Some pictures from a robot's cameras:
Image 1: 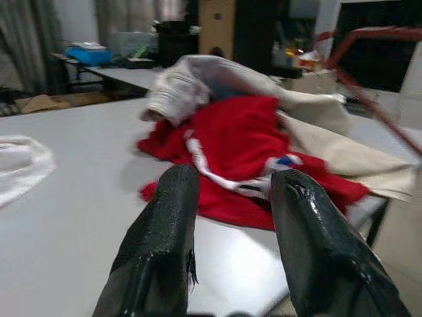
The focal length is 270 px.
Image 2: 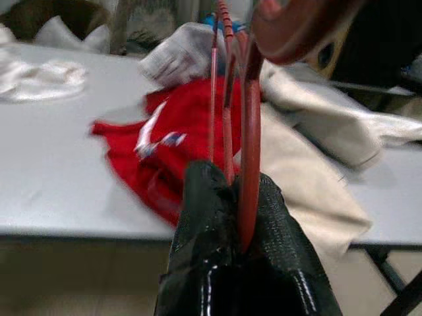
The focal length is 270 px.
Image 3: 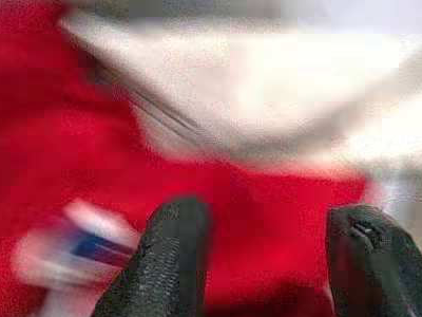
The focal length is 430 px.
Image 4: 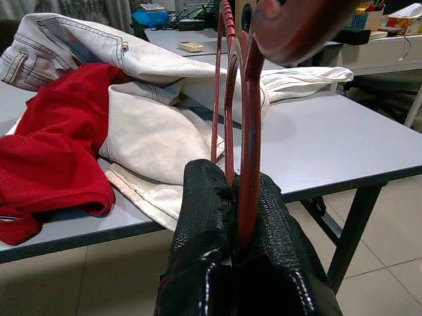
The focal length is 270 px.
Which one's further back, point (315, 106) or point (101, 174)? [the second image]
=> Point (315, 106).
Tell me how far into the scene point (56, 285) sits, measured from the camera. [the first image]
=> 0.225 metres.
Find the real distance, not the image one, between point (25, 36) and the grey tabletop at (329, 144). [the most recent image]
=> 0.461 metres.
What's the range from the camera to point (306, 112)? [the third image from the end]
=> 0.402 metres.
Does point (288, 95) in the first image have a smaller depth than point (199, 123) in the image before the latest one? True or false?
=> False.
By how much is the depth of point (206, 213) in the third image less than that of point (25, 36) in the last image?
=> 0.280 metres.
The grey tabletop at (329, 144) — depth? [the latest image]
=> 0.378 metres.
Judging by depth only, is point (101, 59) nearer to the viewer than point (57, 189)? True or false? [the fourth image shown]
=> False.
